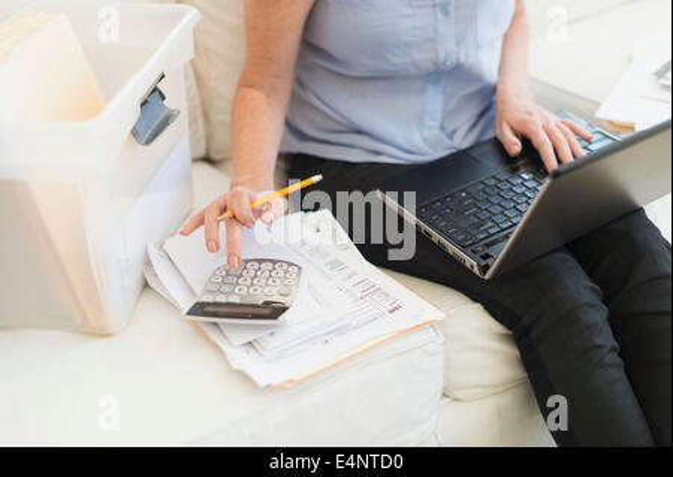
Can you estimate how wide the stack of paper at <317, 308> actually is? A rough figure will do.
20 cm
How far is the yellow pencil at <277, 195> away from the stack of paper at <317, 308>? A rough figure will do.
15 cm
The yellow pencil at <277, 195> — depth? A rough figure will do.
130 cm
From where this photo was taken, how far away is the calculator at <249, 293>? A rough figure will do.
125 cm
How long is the stack of paper at <317, 308> physically? A rough figure will do.
35 cm
